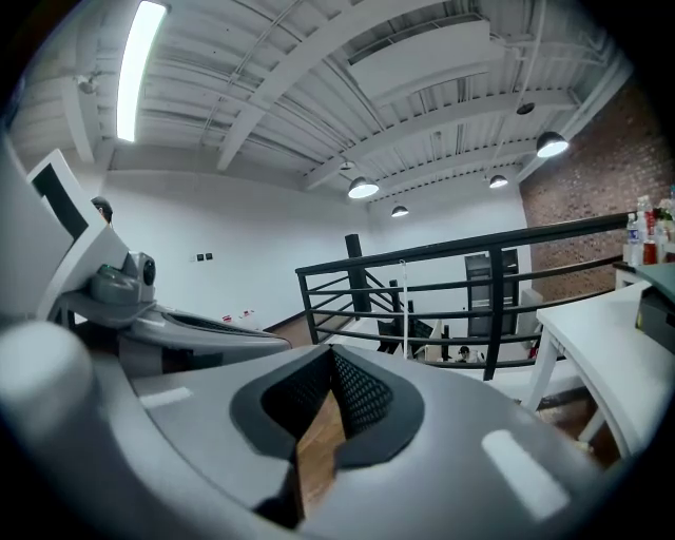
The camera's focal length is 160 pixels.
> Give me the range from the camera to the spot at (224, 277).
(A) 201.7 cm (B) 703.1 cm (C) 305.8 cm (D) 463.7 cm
A
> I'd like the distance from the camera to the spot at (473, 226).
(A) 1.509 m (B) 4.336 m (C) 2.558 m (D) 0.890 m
B
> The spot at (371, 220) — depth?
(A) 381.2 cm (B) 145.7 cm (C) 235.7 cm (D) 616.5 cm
D
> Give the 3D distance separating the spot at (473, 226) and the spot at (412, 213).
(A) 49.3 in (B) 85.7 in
B
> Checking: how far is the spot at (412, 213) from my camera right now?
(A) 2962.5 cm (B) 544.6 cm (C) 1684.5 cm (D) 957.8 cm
B
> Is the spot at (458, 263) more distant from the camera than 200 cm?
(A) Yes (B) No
A
